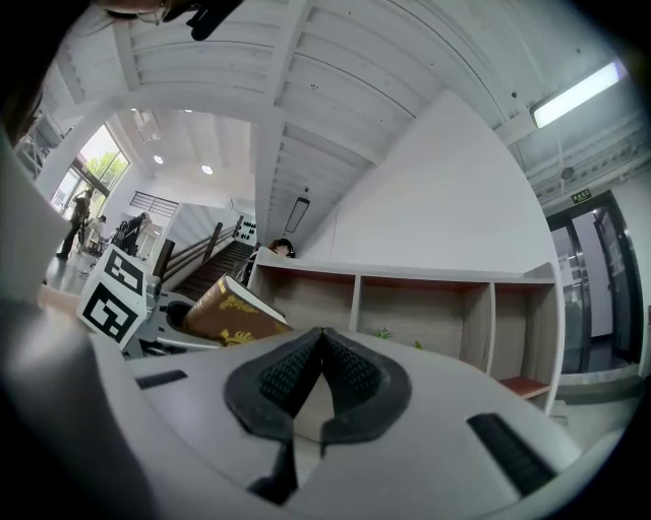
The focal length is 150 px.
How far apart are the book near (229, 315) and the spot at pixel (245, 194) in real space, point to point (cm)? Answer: 674.5
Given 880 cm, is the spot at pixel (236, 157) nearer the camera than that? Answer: yes
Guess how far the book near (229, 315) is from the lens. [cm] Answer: 18.3
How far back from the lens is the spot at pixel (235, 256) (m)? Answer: 4.740
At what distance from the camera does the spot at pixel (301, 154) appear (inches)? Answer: 67.1
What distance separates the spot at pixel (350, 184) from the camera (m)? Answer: 2.048
